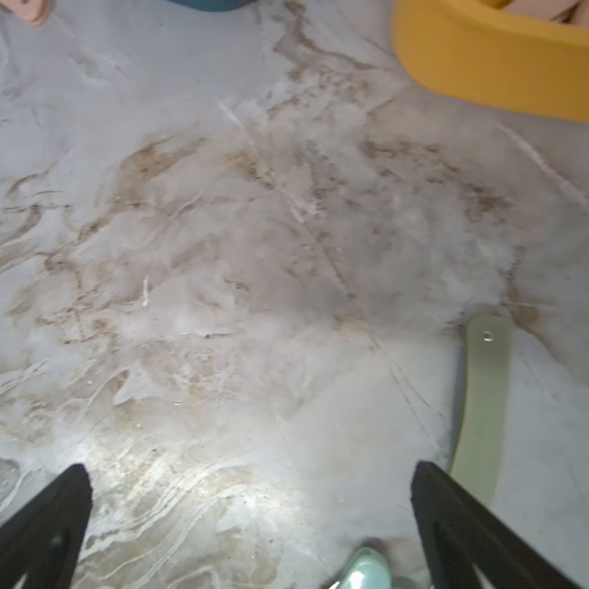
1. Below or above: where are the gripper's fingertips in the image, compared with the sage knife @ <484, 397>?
below
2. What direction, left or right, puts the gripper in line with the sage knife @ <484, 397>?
right
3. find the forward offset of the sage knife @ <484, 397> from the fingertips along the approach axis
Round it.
about 7 cm
